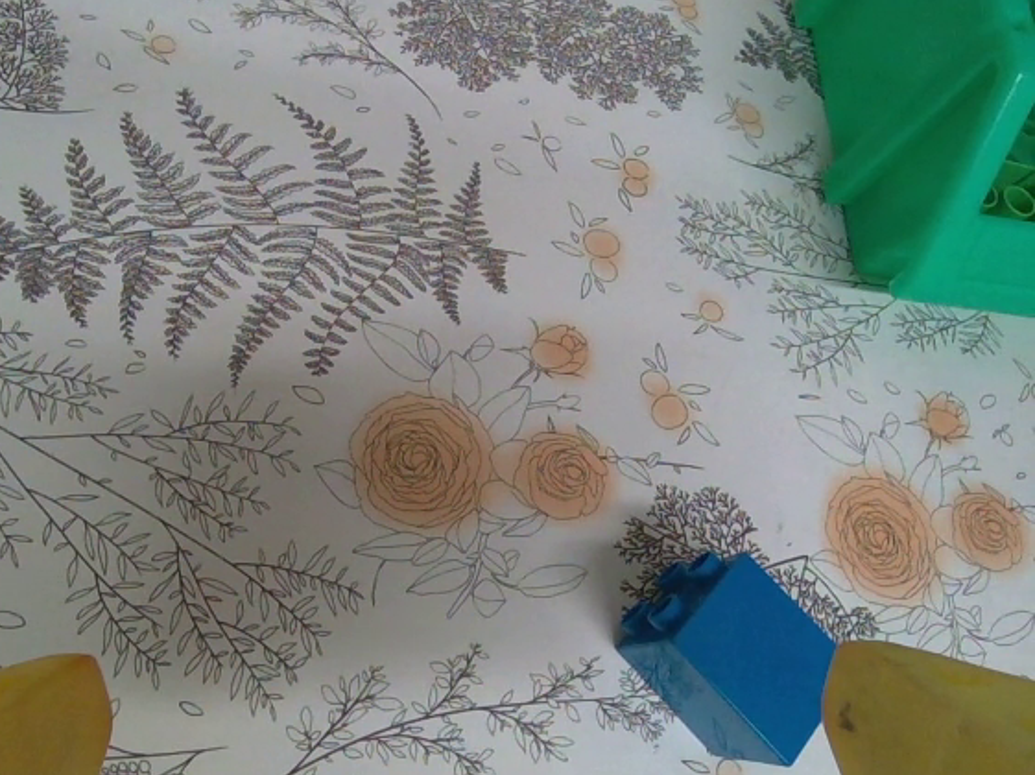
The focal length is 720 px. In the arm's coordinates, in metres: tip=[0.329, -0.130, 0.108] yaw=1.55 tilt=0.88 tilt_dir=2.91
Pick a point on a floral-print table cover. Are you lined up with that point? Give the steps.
Floral-print table cover: pixel (323, 336)
Spot straight below the gripper: (375, 704)
Error right in the image ≈ -0.019 m
Error up in the image ≈ 0.099 m
Image right, in the arm's axes = (cos(yaw), sin(yaw)) = (cos(1.55), sin(1.55)) = (0.021, 1.000)
Image up, in the arm's axes = (-sin(yaw), cos(yaw)) = (-1.000, 0.021)
Move = error right × image right + error up × image up = -0.019 × (0.021, 1.000) + 0.099 × (-1.000, 0.021) = (-0.099, -0.017) m
Target = tip + move = (0.329, -0.130) + (-0.099, -0.017) = (0.230, -0.147) m
Length of the move = √((-0.099)² + (-0.017)²) = 0.100 m
Lined up (within 0.02 m)? 0.100 ≥ 0.02, so no
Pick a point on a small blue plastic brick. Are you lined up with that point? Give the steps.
Small blue plastic brick: pixel (725, 646)
Spot straight below the gripper: (375, 704)
Error right in the image ≈ 0.078 m
Error up in the image ≈ 0.011 m
Image right, in the arm's axes = (cos(yaw), sin(yaw)) = (cos(1.55), sin(1.55)) = (0.021, 1.000)
Image up, in the arm's axes = (-sin(yaw), cos(yaw)) = (-1.000, 0.021)
Move = error right × image right + error up × image up = 0.078 × (0.021, 1.000) + 0.011 × (-1.000, 0.021) = (-0.009, 0.078) m
Target = tip + move = (0.329, -0.130) + (-0.009, 0.078) = (0.320, -0.052) m
Length of the move = √((-0.009)² + 0.078²) = 0.079 m
Lined up (within 0.02 m)? 0.079 ≥ 0.02, so no
